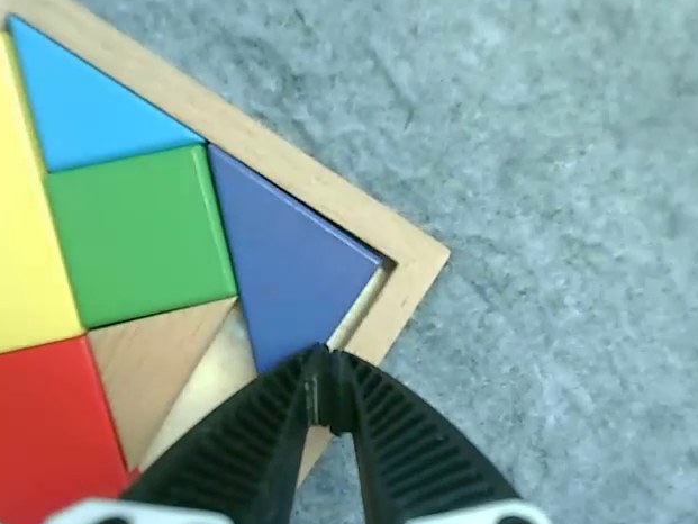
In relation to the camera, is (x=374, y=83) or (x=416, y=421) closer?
(x=416, y=421)

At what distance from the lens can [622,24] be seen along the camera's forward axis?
0.121 m

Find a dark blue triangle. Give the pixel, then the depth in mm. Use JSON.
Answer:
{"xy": [288, 265], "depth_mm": 120}

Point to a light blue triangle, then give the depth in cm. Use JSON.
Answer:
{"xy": [85, 106], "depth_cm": 11.6}

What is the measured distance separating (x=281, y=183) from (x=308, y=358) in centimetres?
4.1

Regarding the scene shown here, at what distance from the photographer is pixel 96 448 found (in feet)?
0.402

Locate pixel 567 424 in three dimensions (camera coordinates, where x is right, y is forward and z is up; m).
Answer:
(0.057, 0.132, -0.043)

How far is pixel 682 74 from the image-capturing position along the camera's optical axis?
0.403 ft

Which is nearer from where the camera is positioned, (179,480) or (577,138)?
(179,480)

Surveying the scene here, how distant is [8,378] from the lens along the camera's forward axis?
0.120 meters

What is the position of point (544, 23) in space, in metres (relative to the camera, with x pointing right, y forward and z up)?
(0.047, 0.121, 0.057)

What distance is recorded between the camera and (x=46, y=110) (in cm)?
11.6

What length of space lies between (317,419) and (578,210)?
82mm

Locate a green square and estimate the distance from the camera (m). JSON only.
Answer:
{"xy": [136, 236], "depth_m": 0.119}

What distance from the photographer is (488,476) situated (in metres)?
0.084

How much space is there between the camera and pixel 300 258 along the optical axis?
0.393 ft

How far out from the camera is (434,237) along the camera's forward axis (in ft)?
0.413

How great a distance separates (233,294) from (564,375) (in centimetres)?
8.7
